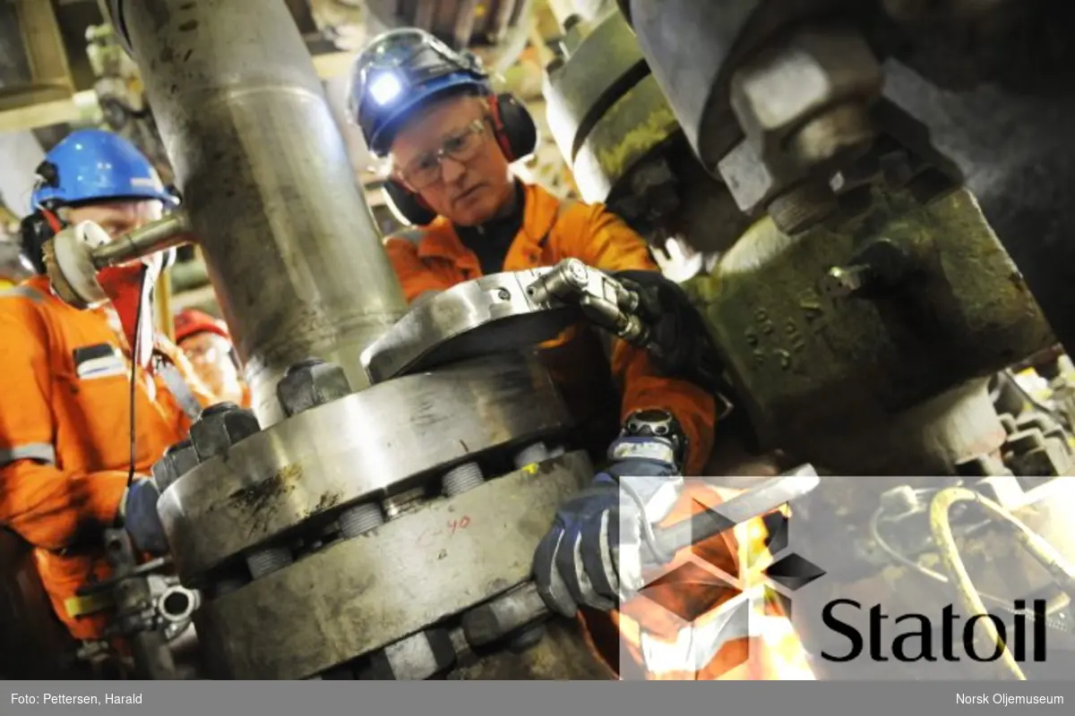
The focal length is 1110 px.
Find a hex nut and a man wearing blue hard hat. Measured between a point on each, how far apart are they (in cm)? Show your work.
Hex nut: pixel (802, 84), depth ≈ 94.2 cm
Man wearing blue hard hat: pixel (526, 235), depth ≈ 183.1 cm
Difference in the image plane ≈ 24.6 cm
Depth difference = 183.1 - 94.2 = 88.9 cm
Total distance = √(difference in the image plane² + depth difference²) = √(24.6² + 88.9²) = 92.2 cm
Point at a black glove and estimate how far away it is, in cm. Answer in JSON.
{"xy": [607, 529], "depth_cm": 119.7}
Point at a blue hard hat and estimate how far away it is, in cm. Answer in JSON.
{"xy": [97, 172], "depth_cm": 212.7}
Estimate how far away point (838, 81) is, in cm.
93.8
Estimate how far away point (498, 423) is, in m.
1.27
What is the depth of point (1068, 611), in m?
1.30
